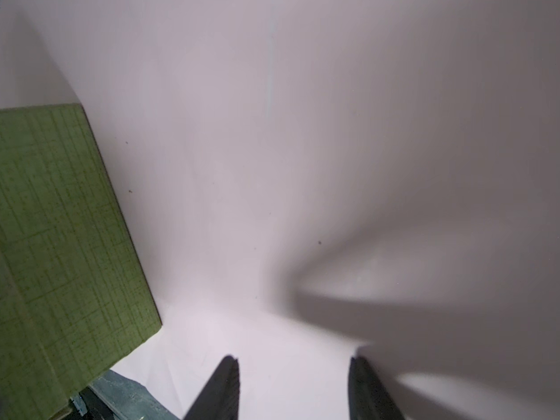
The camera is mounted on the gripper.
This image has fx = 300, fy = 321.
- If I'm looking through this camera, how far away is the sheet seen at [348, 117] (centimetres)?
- around 7.0cm
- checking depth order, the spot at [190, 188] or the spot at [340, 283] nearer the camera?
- the spot at [340, 283]
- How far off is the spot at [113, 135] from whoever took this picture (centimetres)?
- around 14.8cm
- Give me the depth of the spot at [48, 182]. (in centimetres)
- around 13.9cm
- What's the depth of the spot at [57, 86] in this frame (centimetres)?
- around 16.7cm
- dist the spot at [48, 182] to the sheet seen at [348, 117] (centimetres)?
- around 13.8cm
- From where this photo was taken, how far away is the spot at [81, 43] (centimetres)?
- around 13.6cm
